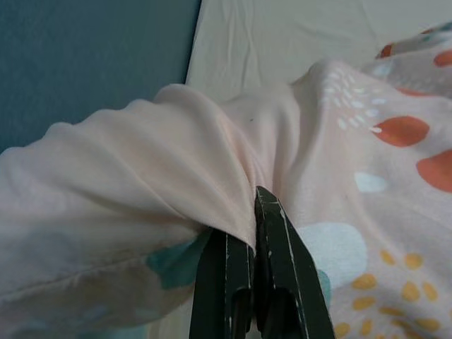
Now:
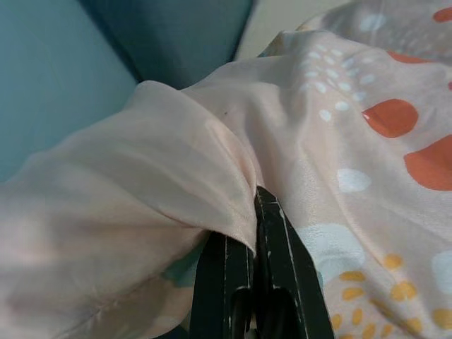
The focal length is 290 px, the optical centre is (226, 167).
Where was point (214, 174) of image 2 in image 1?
moved
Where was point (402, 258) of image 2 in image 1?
moved
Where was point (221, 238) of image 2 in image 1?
on the gripper
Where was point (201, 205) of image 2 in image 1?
moved
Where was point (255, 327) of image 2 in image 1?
on the gripper
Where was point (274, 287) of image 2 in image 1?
on the gripper
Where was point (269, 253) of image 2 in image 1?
on the gripper
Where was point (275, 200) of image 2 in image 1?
on the gripper
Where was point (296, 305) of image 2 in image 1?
on the gripper
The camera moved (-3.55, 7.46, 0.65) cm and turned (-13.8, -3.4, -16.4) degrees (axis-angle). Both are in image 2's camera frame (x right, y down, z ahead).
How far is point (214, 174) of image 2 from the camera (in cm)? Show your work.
In image 1: it moved, so can't triangulate
Depth: about 8.9 cm
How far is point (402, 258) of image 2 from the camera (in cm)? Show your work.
In image 1: it moved, so can't triangulate
Depth: about 10.2 cm
